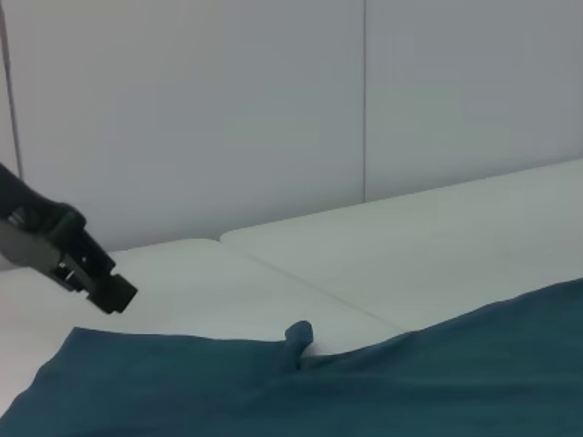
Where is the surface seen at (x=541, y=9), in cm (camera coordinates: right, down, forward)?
(30.5, -25.4, 110.5)

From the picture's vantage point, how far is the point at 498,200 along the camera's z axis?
3.412 ft

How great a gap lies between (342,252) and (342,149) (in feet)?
0.616

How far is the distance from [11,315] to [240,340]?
204mm

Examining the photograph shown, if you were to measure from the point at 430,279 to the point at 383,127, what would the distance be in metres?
0.297

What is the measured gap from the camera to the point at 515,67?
3.649 ft

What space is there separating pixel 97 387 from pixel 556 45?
2.564 ft

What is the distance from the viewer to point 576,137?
1.199 metres

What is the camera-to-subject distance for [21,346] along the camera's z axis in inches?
26.55

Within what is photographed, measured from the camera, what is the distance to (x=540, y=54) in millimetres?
1125

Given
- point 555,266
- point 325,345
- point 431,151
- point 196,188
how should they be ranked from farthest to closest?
point 431,151, point 196,188, point 555,266, point 325,345

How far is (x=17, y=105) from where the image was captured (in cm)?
82.9

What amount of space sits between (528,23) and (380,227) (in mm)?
348

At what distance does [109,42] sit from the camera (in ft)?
2.800

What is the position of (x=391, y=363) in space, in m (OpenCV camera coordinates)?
(0.068, 0.099, 0.612)

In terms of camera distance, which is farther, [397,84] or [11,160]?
[397,84]

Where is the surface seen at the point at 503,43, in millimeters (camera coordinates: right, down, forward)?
(255, -210, 1091)

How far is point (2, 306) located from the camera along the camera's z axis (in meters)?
0.754

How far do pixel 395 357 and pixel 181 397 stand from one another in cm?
15.1

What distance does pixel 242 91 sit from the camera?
0.936 metres

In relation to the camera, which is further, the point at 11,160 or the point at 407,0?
the point at 407,0

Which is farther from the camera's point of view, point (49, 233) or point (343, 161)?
point (343, 161)

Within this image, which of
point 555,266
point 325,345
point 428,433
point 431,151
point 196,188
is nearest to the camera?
point 428,433
